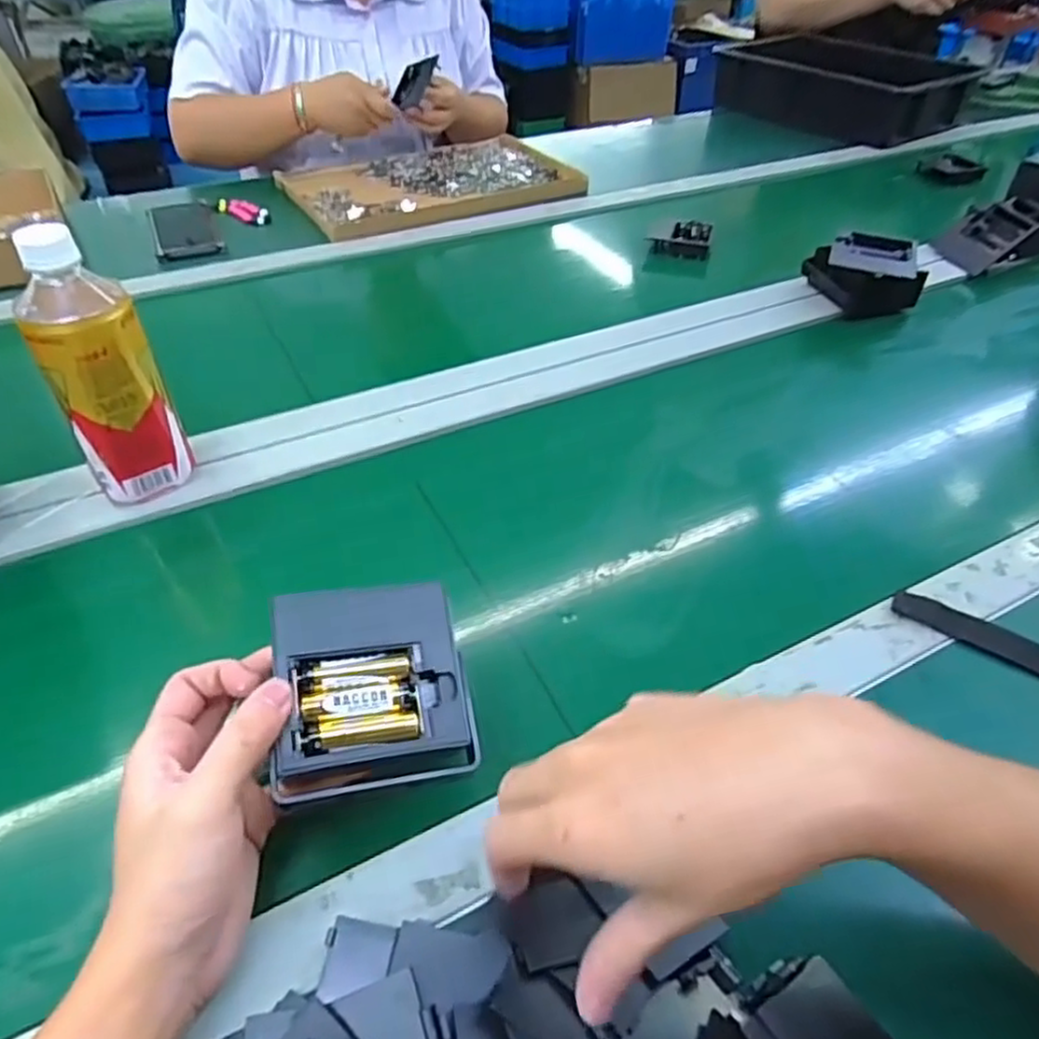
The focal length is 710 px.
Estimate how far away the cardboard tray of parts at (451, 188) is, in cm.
102.3
